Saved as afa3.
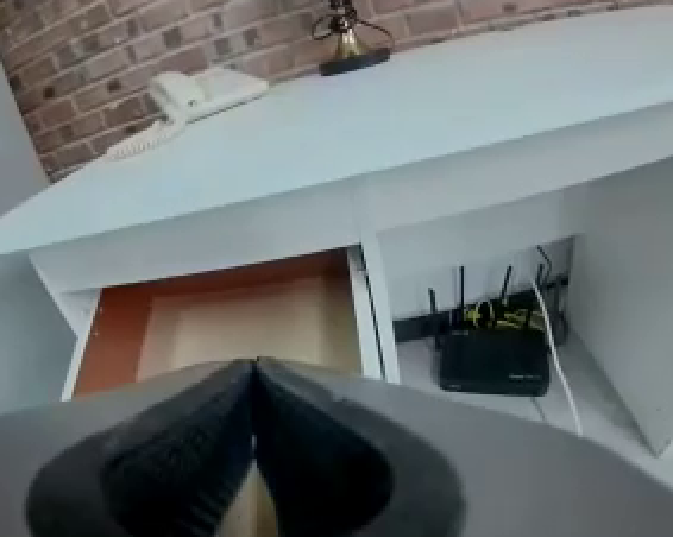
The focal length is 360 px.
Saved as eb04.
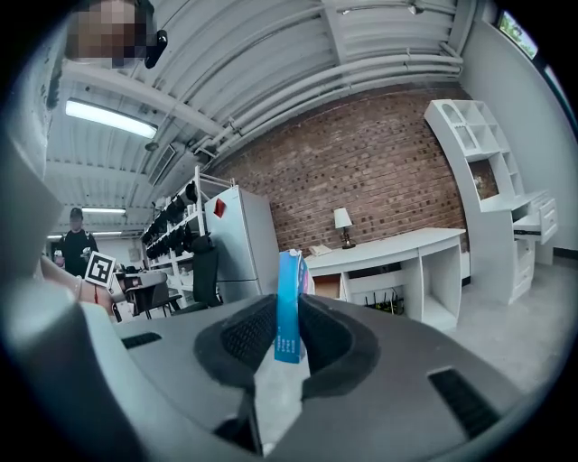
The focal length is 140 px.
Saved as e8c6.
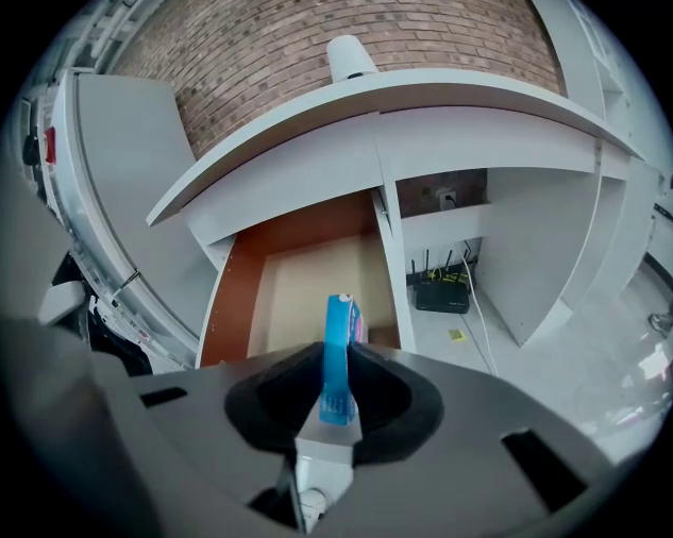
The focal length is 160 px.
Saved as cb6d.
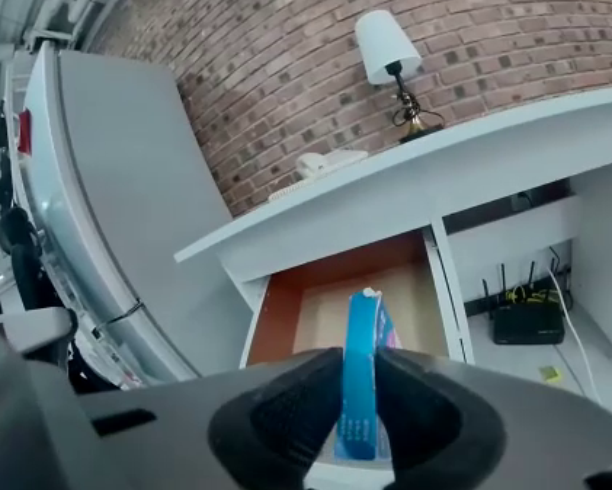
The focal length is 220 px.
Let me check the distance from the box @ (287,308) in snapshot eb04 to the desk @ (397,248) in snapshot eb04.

90.2 cm

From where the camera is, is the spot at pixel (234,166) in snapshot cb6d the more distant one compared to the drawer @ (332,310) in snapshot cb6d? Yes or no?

yes

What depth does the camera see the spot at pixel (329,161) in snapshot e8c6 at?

14.7 cm

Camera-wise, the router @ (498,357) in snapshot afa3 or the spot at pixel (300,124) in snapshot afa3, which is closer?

the spot at pixel (300,124) in snapshot afa3

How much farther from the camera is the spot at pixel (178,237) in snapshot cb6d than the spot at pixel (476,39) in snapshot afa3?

9.3 cm

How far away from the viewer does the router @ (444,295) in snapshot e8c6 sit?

69.1 cm

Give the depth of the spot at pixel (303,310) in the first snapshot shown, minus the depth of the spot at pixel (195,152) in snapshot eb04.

-129.9 cm

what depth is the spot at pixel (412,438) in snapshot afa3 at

7.5 cm

